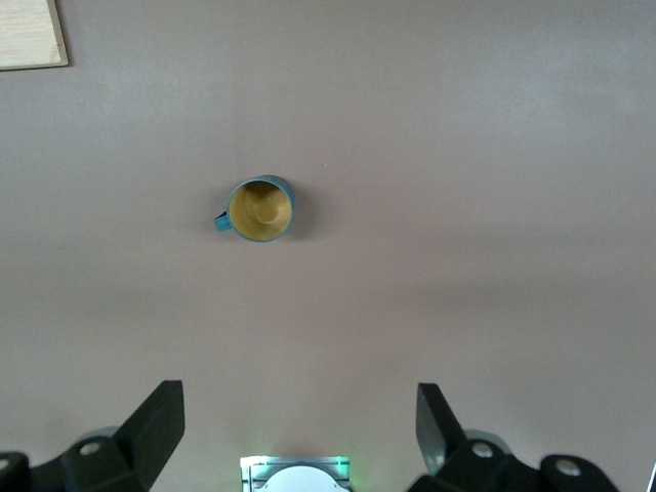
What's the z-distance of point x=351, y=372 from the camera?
677 mm.

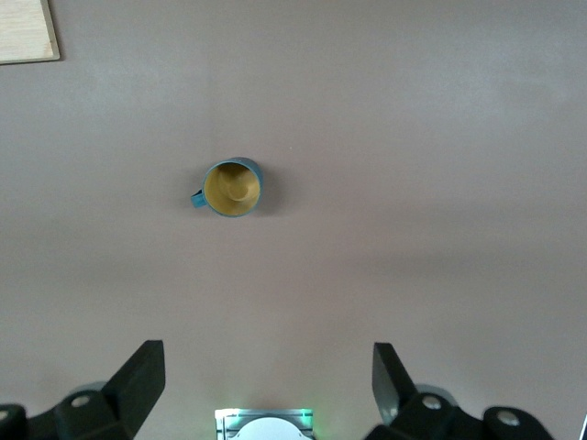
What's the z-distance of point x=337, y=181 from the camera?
599 mm.

